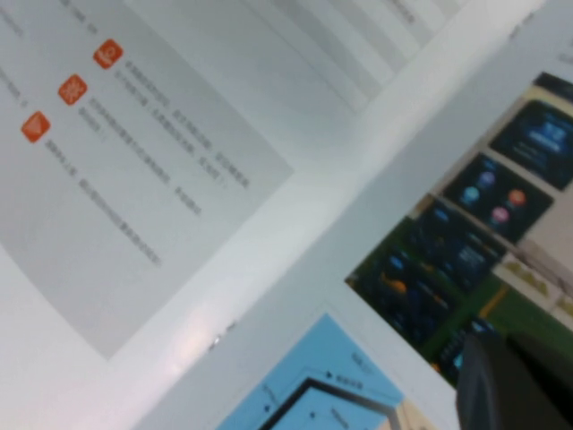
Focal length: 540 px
### Report the depth value at the point at (172, 302).
About 164 millimetres

### How far is the point at (484, 315) to the point at (172, 302)?
About 89 millimetres

### Find the distance between the point at (370, 183) and the camera.
About 160 millimetres

### Please give distance of the point at (370, 183) from the point at (559, 192).
About 50 millimetres

### Say the depth of the point at (484, 315).
About 145 millimetres

